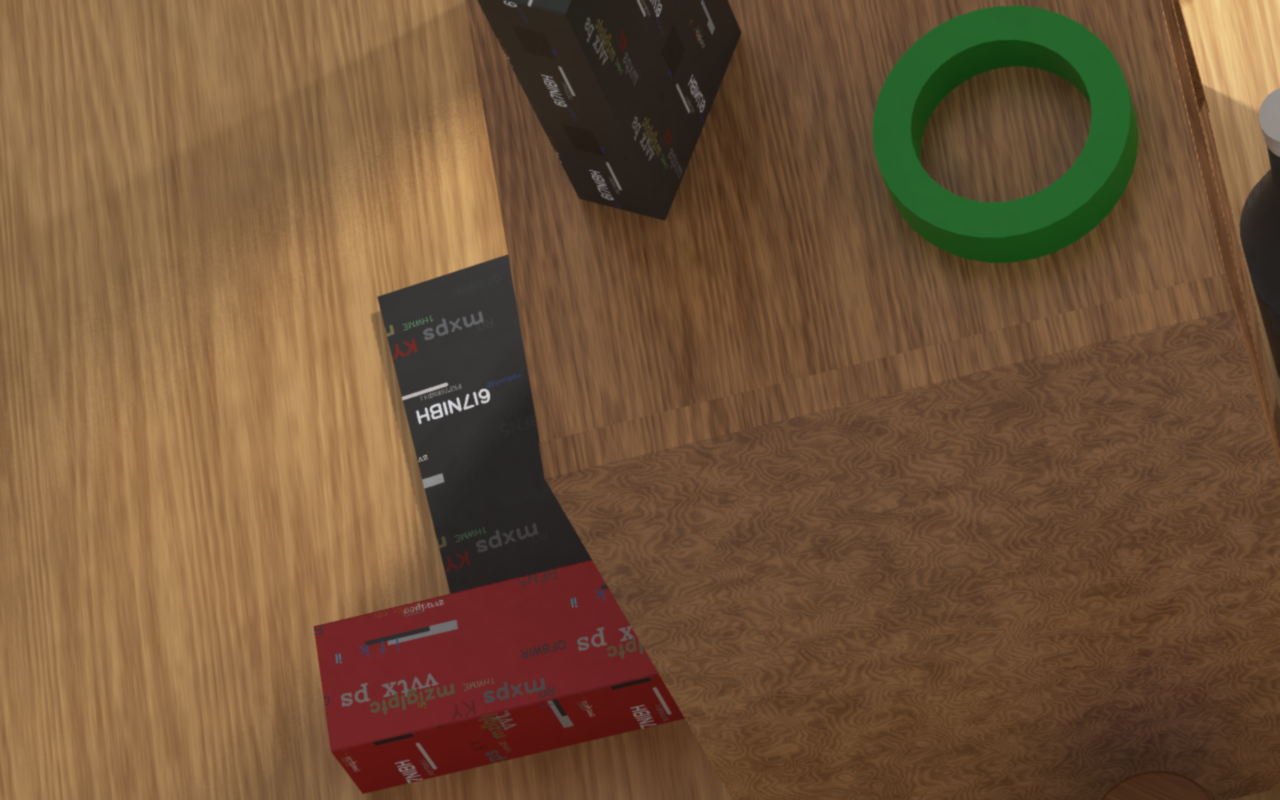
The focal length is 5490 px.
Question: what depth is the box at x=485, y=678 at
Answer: 2.77 m

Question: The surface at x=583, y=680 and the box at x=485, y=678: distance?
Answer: 0.05 m

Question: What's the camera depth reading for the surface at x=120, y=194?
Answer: 3.01 m

